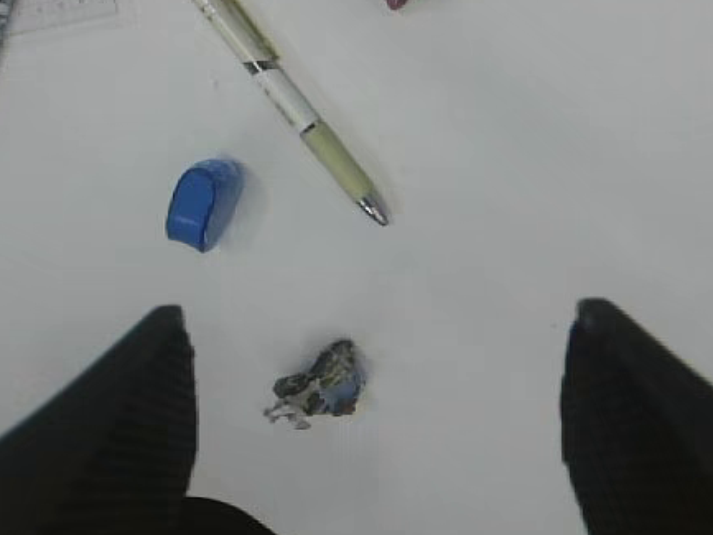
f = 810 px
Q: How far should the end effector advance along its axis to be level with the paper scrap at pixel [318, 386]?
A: around 17.3cm
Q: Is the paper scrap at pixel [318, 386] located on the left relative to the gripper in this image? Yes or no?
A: yes
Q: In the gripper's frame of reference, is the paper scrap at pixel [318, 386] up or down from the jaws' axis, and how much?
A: down 15.7cm
